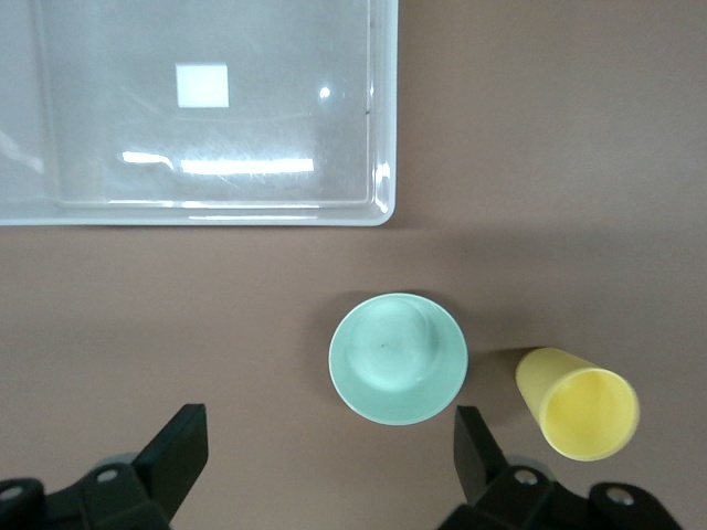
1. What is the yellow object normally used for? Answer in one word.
Drinking
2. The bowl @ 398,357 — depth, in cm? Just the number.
41.6
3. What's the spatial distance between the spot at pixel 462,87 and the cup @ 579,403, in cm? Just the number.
30.1
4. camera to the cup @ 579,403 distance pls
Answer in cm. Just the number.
38.3
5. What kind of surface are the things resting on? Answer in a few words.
A plain brownish-grey surface
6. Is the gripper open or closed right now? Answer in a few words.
It is open
